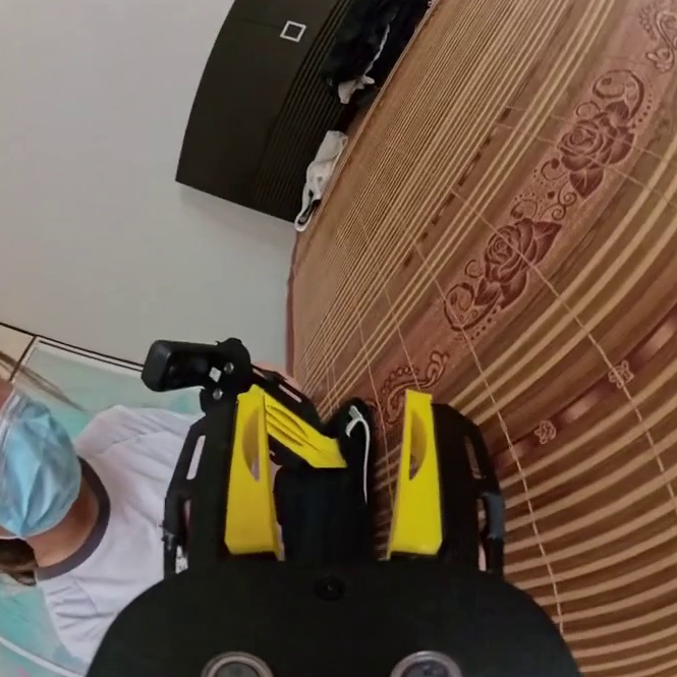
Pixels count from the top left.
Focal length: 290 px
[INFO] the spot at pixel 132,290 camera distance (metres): 1.894
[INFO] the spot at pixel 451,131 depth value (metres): 0.329
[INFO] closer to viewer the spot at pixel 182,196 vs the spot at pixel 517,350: spot at pixel 517,350
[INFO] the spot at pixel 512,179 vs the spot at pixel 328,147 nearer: spot at pixel 512,179
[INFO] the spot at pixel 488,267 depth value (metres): 0.232
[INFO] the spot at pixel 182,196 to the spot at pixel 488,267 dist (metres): 1.827
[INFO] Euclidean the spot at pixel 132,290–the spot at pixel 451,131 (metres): 2.357
